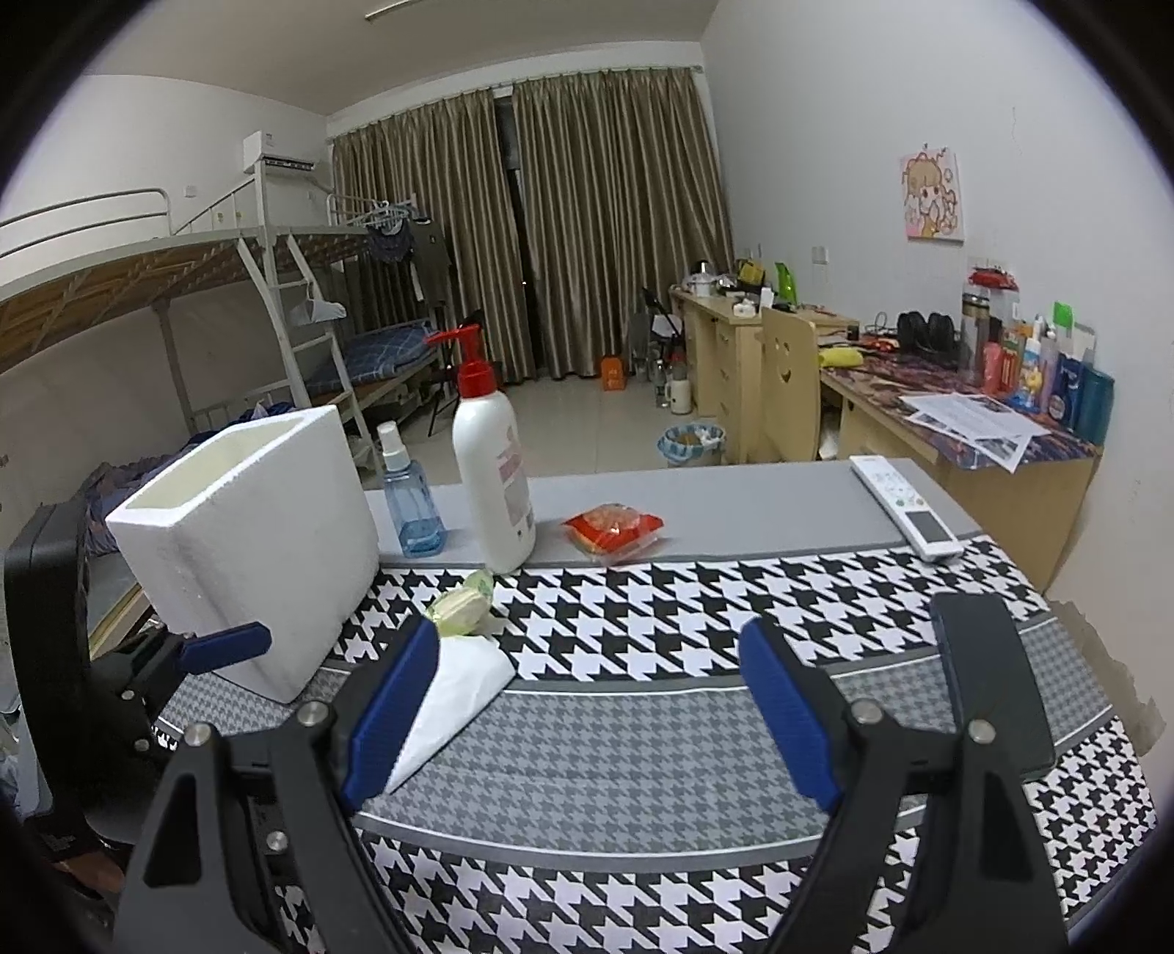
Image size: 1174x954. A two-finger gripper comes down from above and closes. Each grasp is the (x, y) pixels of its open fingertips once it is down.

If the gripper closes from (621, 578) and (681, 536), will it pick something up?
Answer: No

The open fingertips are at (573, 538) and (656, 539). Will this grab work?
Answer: No

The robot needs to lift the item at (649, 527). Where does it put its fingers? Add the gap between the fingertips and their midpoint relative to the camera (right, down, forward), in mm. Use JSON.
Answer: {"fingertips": [[575, 552], [670, 531]], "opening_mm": 85, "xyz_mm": [31, 36, 385]}

